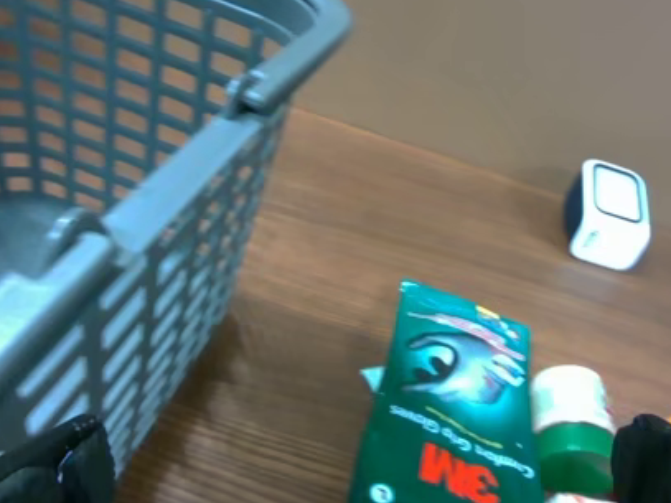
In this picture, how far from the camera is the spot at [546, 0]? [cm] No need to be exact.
63

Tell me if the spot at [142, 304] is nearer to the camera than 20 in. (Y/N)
Y

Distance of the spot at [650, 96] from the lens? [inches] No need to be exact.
26

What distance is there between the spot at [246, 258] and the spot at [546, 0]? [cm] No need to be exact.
47

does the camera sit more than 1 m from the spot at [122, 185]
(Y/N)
N

